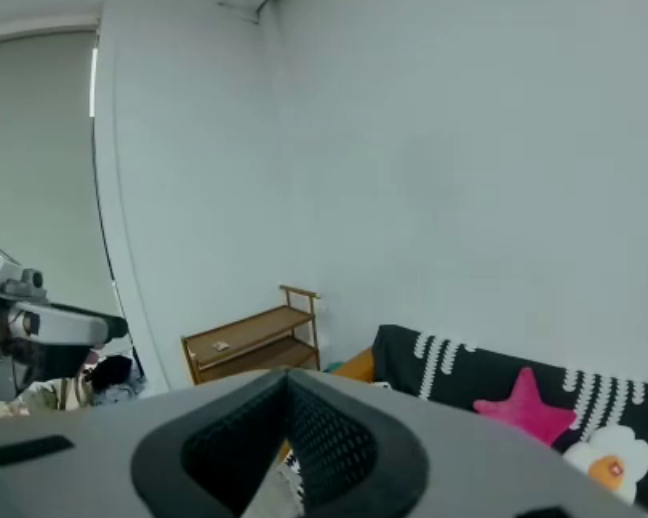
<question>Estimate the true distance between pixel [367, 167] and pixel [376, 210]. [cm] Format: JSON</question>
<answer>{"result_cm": 21.2}</answer>
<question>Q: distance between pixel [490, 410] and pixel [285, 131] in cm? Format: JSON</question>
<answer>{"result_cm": 174.2}</answer>
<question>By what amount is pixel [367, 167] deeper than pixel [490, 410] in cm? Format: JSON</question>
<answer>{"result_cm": 43.4}</answer>
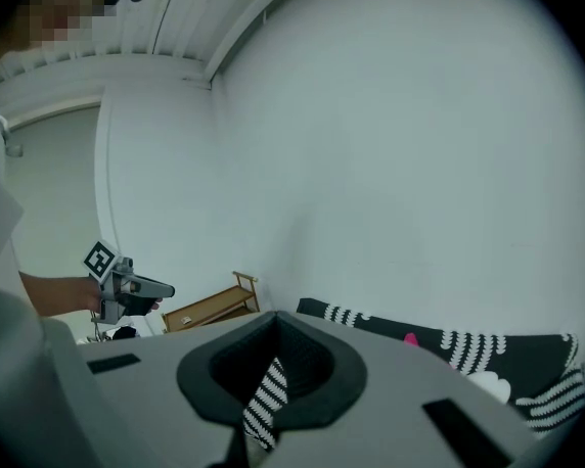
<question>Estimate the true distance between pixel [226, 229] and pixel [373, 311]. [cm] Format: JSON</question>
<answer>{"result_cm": 126.4}</answer>
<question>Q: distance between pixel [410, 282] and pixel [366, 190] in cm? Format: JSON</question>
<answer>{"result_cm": 38.0}</answer>
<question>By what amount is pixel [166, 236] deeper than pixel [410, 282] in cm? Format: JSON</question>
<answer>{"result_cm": 50.6}</answer>
